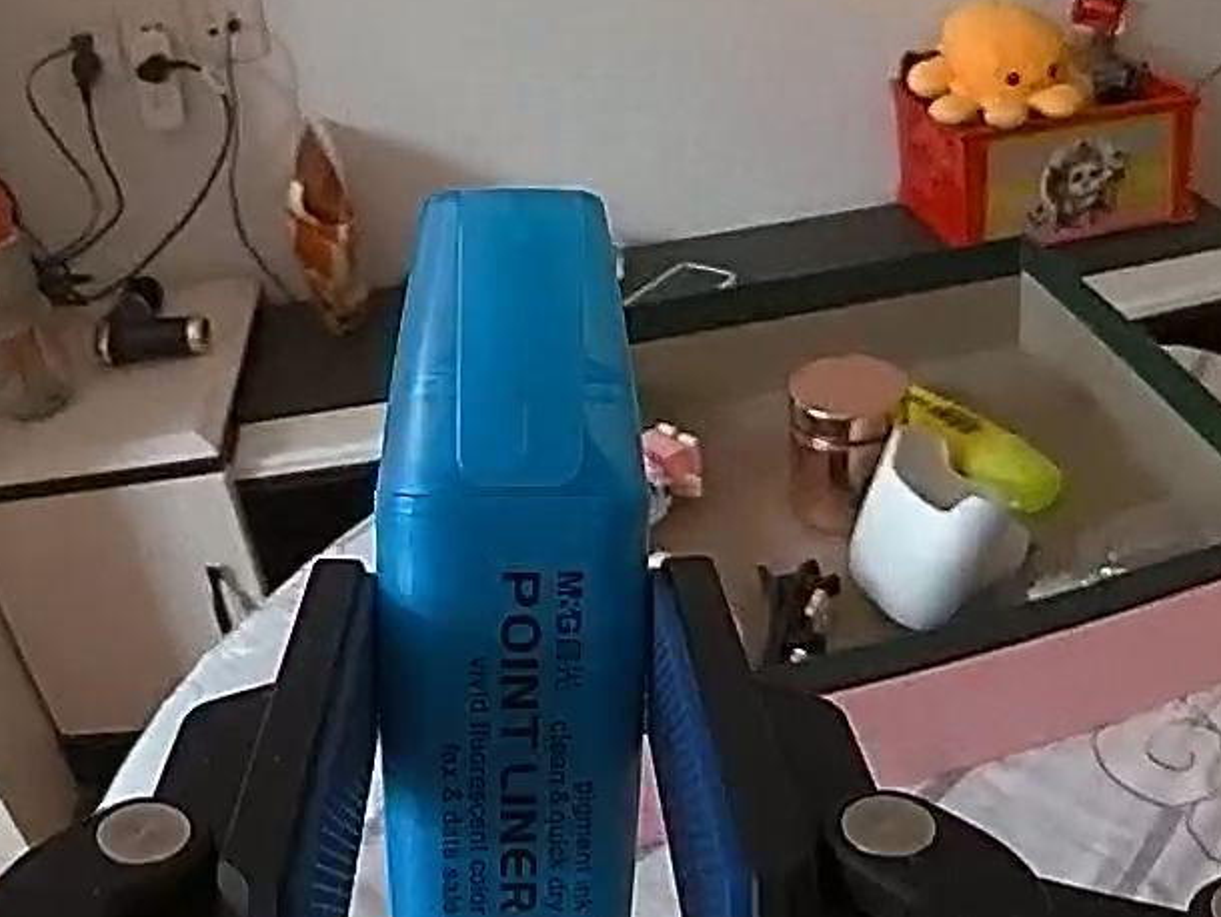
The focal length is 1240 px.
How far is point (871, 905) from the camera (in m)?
0.070
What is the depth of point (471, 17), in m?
1.367
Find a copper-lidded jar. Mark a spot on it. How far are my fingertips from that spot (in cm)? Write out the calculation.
Where the fingertips would meet: pixel (495, 599), depth ≈ 13.1 cm
Copper-lidded jar: pixel (845, 401), depth ≈ 42.4 cm
Ahead = object depth - fingertip depth = 42.4 - 13.1 = 29.3 cm
Right of the fingertips ≈ 12.4 cm
Down from the fingertips ≈ 0.9 cm
Straight-line distance = sqrt(ahead^2 + right^2 + down^2) = sqrt(29.3^2 + 12.4^2 + 0.9^2) = 31.8 cm
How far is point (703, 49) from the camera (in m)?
1.402
